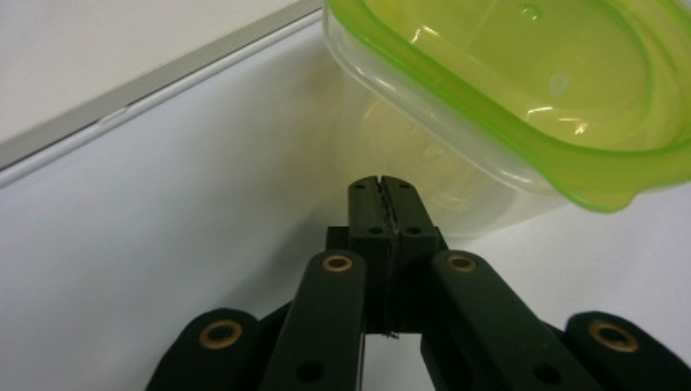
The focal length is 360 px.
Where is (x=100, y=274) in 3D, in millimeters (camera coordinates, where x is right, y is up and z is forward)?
(-73, -23, 105)

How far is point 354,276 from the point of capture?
0.07 m

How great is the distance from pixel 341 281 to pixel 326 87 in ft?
0.34

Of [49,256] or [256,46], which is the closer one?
[49,256]

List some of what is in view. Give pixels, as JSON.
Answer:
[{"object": "lime-green lid", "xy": [504, 98]}]

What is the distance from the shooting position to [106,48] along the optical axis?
0.12 metres

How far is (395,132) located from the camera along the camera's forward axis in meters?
0.14

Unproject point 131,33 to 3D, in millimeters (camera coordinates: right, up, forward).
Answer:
(-79, 60, 129)

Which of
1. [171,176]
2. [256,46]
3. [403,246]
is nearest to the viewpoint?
[403,246]

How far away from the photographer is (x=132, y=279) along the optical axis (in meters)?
0.10

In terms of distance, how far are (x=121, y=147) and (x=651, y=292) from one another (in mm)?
195

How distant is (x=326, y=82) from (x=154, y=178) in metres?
0.08

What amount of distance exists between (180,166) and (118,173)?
20 millimetres

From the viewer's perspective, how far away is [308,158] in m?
0.13

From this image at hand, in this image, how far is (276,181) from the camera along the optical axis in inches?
4.95

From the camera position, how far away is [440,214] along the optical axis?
121mm

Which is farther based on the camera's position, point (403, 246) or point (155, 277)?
point (155, 277)

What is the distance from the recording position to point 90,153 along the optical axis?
0.12 meters
